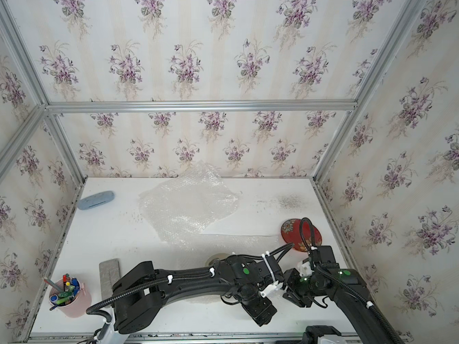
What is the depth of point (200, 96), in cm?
96.7
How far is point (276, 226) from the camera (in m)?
1.051
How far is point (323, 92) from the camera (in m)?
0.956
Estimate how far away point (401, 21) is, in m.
0.758
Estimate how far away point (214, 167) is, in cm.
120.3
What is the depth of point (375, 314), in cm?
49.2
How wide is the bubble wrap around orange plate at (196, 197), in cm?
29.4
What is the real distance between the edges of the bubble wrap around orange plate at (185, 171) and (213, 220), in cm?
29.0
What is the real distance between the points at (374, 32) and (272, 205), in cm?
68.3
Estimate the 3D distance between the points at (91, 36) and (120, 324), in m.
0.854
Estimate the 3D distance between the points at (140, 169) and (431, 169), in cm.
106.3
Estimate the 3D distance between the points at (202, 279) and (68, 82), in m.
0.852
